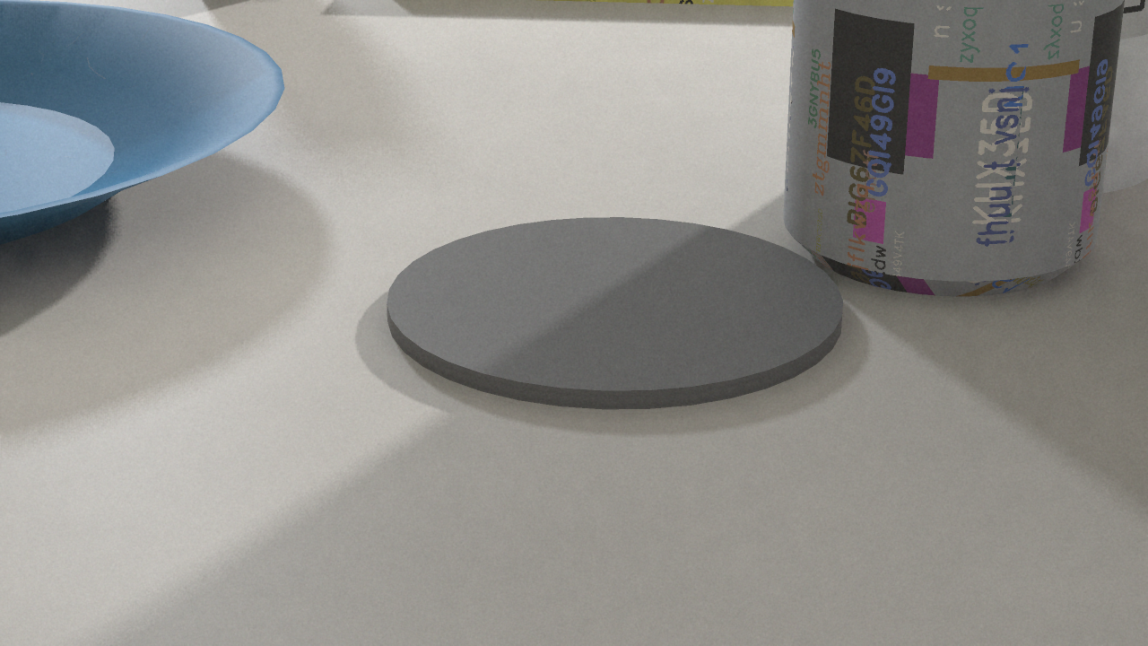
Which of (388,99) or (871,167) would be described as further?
(388,99)

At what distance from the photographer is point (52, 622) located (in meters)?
0.307

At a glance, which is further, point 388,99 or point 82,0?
point 82,0

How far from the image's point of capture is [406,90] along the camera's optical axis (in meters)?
0.580

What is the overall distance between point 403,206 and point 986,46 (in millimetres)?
154

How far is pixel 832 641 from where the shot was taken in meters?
0.303

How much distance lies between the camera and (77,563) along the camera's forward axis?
324 mm

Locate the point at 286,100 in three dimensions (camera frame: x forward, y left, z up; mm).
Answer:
(569, 84, 65)

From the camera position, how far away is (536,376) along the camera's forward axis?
384mm

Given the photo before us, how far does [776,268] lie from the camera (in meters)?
0.437

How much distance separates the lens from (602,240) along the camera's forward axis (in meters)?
0.453

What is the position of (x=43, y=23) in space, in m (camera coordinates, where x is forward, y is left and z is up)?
(0.578, 0.157, 0.088)

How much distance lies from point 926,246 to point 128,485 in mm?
178

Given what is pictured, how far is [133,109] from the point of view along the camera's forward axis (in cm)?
53.4

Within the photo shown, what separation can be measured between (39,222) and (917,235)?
0.656 feet

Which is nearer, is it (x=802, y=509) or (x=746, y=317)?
(x=802, y=509)

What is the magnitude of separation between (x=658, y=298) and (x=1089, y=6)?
10.9cm
